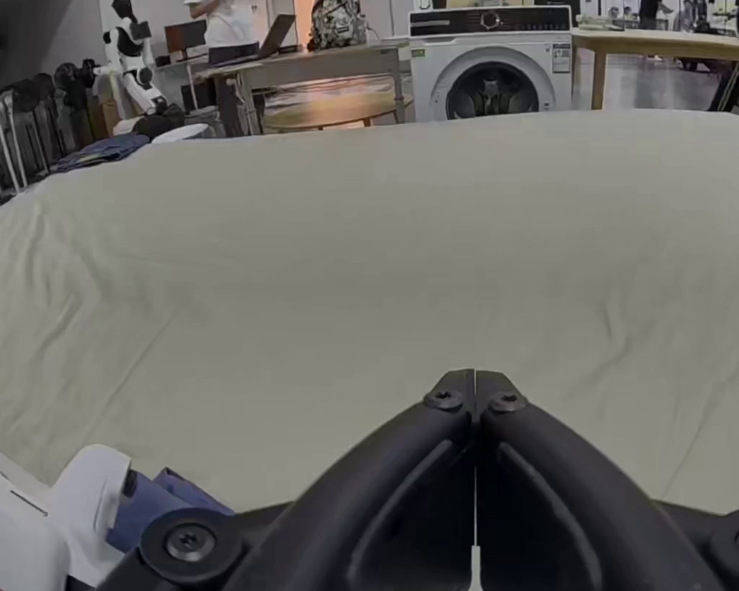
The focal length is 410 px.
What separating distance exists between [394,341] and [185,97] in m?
5.845

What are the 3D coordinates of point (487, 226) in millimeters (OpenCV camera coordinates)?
(142, -83, 481)

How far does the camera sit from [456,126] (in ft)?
2.796

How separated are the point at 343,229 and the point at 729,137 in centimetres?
79.9

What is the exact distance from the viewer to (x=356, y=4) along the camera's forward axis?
56.11 inches

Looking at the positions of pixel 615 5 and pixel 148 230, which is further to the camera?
pixel 615 5

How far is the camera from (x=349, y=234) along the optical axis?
52.0 cm

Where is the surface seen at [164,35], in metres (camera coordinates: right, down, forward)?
(-3.020, -3.197, 4.488)

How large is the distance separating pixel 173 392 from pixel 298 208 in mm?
348

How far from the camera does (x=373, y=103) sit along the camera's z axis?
5.707 feet

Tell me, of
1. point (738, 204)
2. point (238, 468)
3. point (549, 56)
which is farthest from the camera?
point (549, 56)

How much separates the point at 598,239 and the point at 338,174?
0.452 meters

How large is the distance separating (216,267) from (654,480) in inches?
19.48

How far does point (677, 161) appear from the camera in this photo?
530mm

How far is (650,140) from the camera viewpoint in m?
0.621

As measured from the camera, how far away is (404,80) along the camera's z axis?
1489 mm

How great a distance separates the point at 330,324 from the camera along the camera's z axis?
0.391 metres

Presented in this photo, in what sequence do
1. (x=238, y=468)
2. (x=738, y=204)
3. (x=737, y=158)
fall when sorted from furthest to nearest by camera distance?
(x=737, y=158), (x=738, y=204), (x=238, y=468)

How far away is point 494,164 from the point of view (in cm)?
63.4

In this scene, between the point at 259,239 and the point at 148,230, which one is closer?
the point at 259,239

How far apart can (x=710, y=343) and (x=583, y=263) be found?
0.158 meters

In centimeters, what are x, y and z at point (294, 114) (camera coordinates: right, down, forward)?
(-39.1, -83.7, 184.5)

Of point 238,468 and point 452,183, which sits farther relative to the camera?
point 452,183
